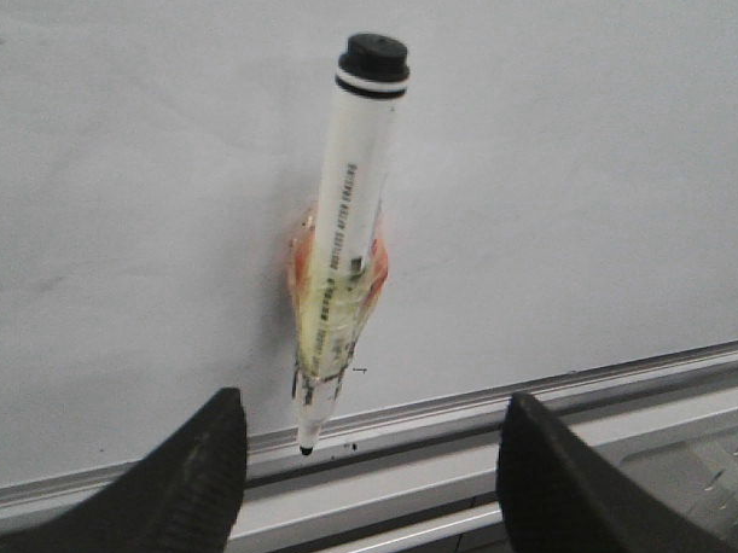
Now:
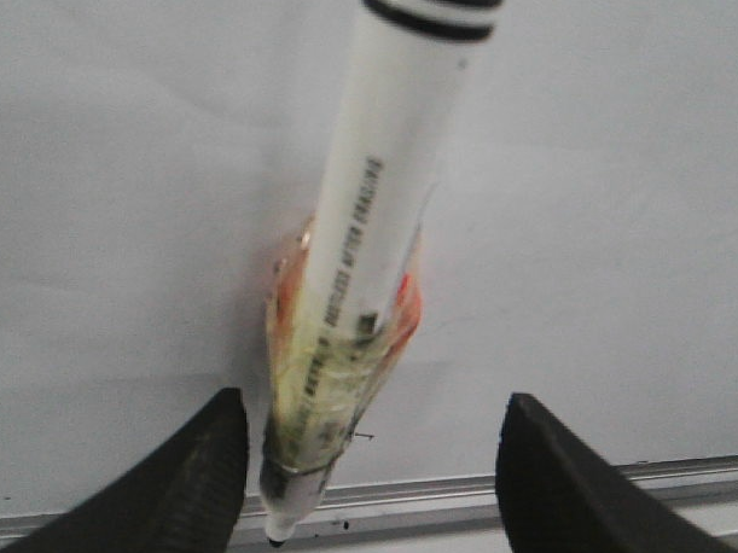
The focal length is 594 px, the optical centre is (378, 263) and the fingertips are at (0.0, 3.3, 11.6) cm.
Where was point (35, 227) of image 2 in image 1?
[132, 236]
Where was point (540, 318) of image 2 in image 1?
[472, 263]
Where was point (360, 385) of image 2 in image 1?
[356, 310]
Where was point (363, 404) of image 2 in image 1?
[358, 330]
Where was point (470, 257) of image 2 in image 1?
[417, 223]
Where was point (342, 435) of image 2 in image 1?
[347, 350]
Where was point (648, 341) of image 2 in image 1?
[550, 273]
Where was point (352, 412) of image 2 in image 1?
[351, 332]
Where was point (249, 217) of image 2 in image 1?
[270, 214]
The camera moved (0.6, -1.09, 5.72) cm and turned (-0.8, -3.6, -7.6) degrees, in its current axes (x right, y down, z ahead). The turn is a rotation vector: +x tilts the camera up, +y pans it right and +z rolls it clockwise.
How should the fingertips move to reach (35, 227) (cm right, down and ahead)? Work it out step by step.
In image 1: (132, 236)
Lens distortion: small
With the camera's turn undone = (132, 236) rotated by (0.8, 3.6, 7.6) degrees = (180, 199)
Disparity in x = 180 - 35 = 145 px
Pixels from centre = 180 - 378 = -198 px
Depth = (focal length × move right - pixels from centre × move ahead) / disparity = (594 × 0.6 - (-198) × 5.72) / 145 = (356.4 - (-1132.56)) / 145 = 1488.96 / 145 = 10.3 cm
Right of the camera = (x - centre x) × depth / focal length = (35 - 378) × 10.3 / 594 = -5.9 cm
Down from the camera = (y - centre y) × depth / focal length = (227 - 263) × 10.3 / 594 = -0.6 cm
Offset = (right, down, depth) - fingertips = (-5.9, -0.6, 10.3) - (0.0, 3.3, 11.6) = (-5.9, -3.9, -1.3) cm
Is that point where the fingertips would close? no
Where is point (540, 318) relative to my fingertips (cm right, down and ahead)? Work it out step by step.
In image 1: (472, 263)
Lens distortion: small
With the camera's turn undone = (472, 263) rotated by (0.8, 3.6, 7.6) degrees = (510, 270)
Disparity in y = 270 - 318 = -48 px
Pixels from centre = 270 - 263 = 7 px
Depth = (focal length × move down - pixels from centre × move ahead) / disparity = (594 × (-1.09) - 7 × 5.72) / (-48) = (-647.46 - 40.04) / (-48) = -687.5 / (-48) = 14.3 cm
Right of the camera = (x - centre x) × depth / focal length = (540 - 378) × 14.3 / 594 = 3.9 cm
Down from the camera = (y - centre y) × depth / focal length = (318 - 263) × 14.3 / 594 = 1.3 cm
Offset = (right, down, depth) - fingertips = (3.9, 1.3, 14.3) - (0.0, 3.3, 11.6) = (3.9, -2.0, 2.7) cm
Is that point where the fingertips would close? no
